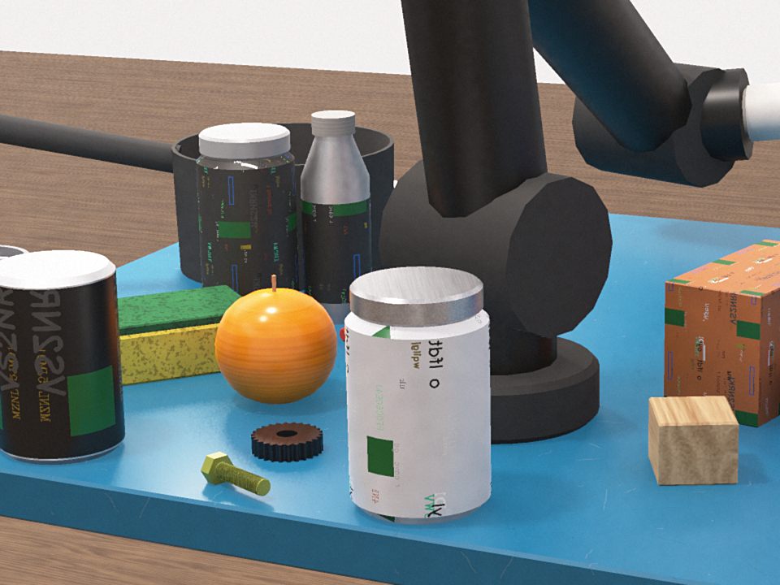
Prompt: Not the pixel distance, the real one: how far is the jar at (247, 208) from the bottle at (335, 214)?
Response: 0.2 ft

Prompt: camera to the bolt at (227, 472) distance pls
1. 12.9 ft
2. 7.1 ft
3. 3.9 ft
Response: 3

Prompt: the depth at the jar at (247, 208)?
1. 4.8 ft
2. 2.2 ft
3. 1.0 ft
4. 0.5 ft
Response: 1

